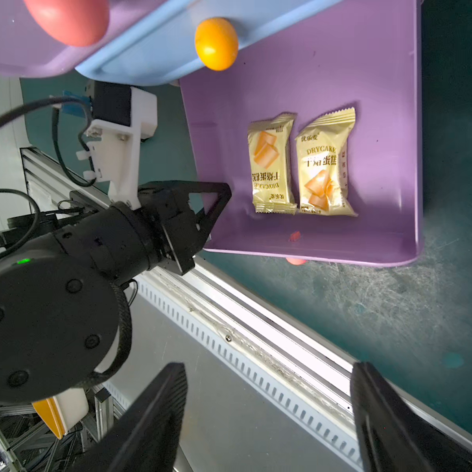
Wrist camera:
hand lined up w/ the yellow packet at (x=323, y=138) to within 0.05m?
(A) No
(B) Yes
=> A
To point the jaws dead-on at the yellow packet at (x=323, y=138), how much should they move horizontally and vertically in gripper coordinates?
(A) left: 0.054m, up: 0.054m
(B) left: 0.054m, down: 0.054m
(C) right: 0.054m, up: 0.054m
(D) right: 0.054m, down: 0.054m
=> C
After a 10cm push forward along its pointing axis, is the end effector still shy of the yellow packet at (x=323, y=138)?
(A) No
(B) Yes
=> B
